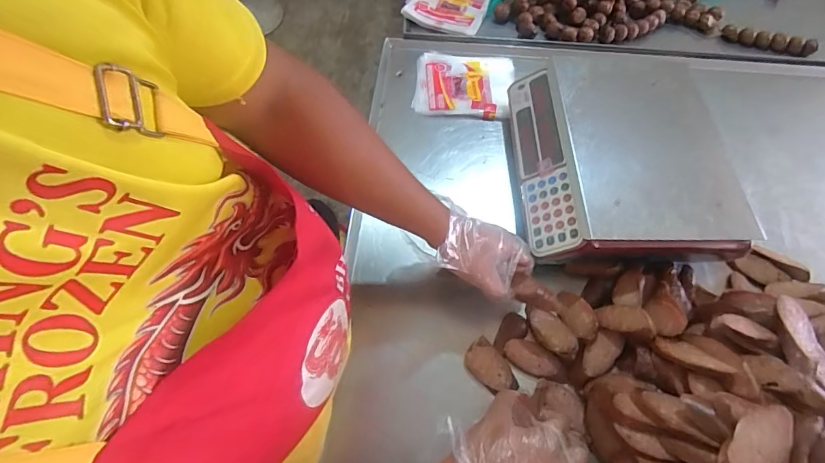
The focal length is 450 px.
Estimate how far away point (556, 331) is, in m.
0.612
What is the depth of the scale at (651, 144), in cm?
73.6
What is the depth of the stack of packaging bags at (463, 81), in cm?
88.4
